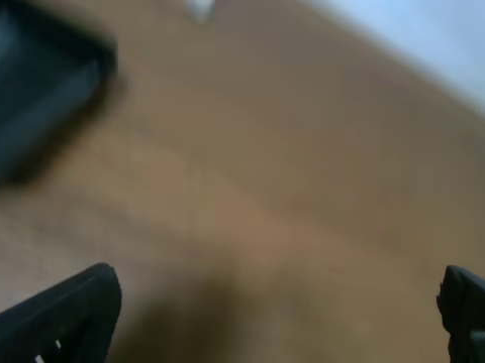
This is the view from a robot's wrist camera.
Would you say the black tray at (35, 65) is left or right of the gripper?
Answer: Left
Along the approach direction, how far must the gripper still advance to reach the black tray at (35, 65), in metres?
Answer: Approx. 0.173 m
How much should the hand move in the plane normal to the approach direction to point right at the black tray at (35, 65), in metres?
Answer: 0.179 m left, 0.038 m up
